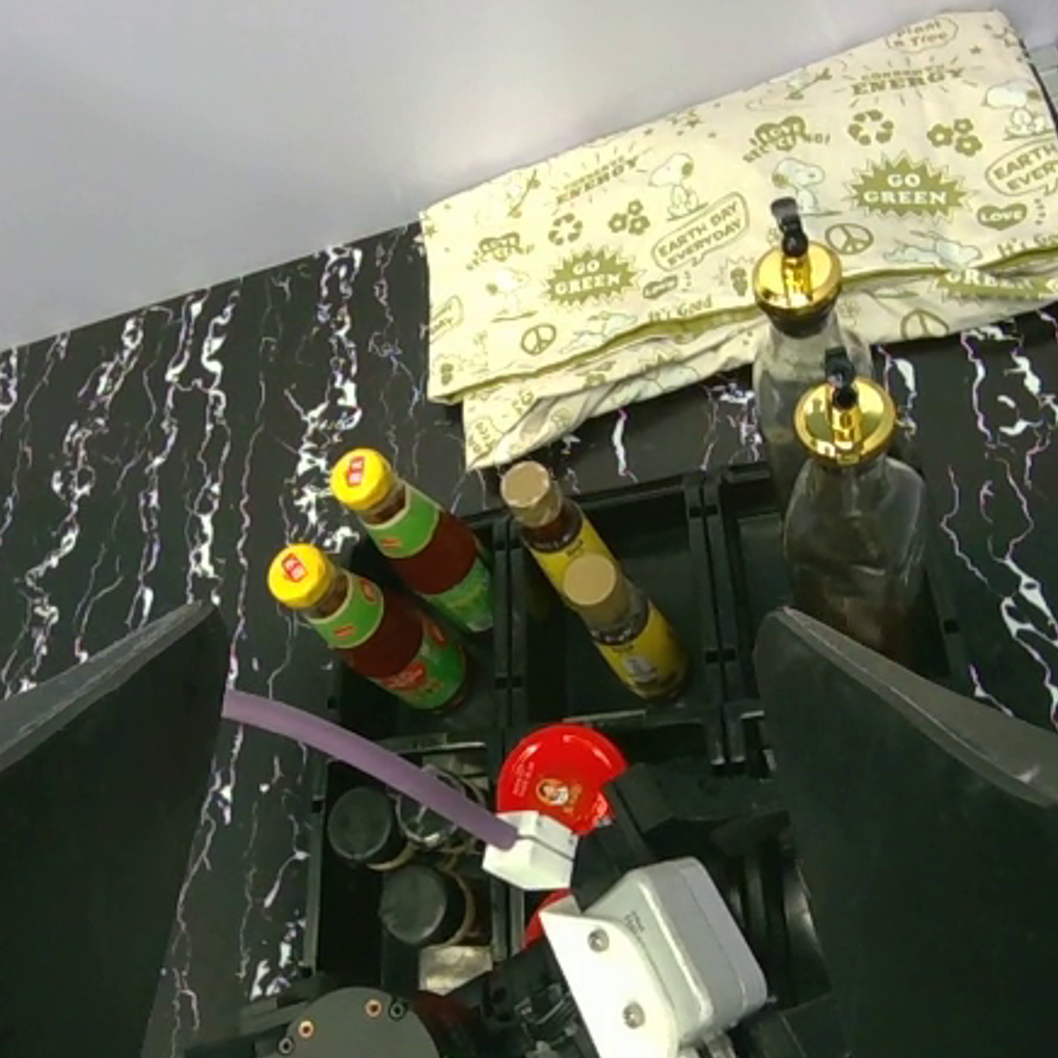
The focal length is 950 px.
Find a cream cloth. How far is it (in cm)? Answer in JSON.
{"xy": [588, 270], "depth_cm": 74.1}
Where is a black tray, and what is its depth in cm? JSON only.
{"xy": [350, 947], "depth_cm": 55.3}
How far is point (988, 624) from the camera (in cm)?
54.6
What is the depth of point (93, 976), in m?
0.103
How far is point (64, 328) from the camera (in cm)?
99.7
